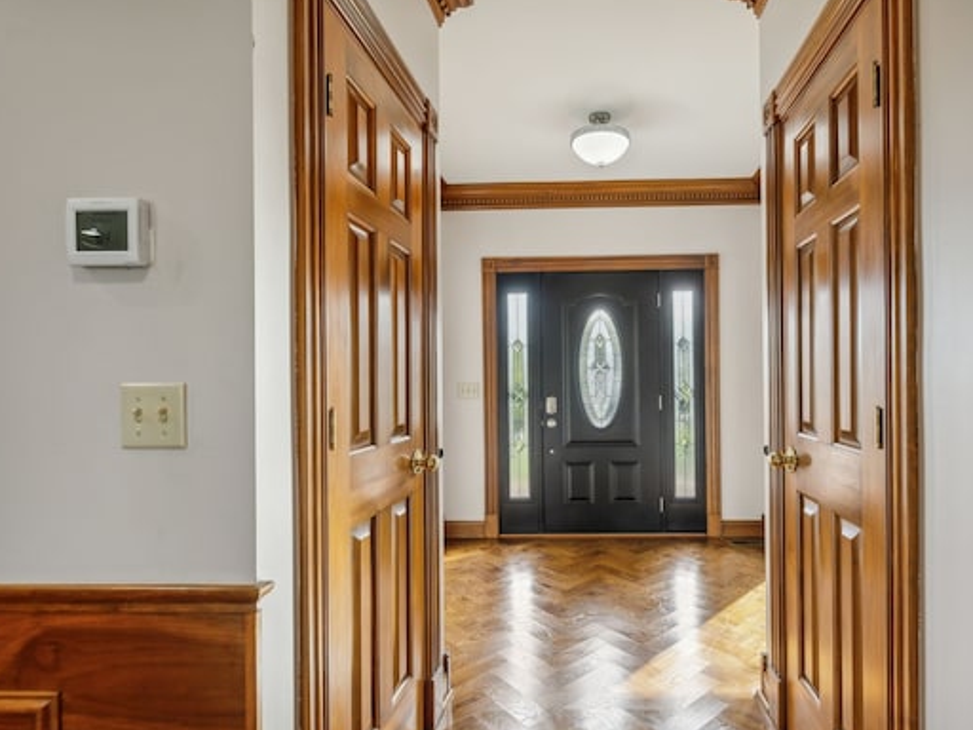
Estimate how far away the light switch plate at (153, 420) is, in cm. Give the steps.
Edges: (120, 415), (187, 415)
True size ≈ 11.8 cm
Apparent size = 187 − 120 = 67 px
Focal length ≈ 660 px
Distance from the camera = focal length × true size / apparent size = 660 × 11.8 / 67 = 116.2 cm
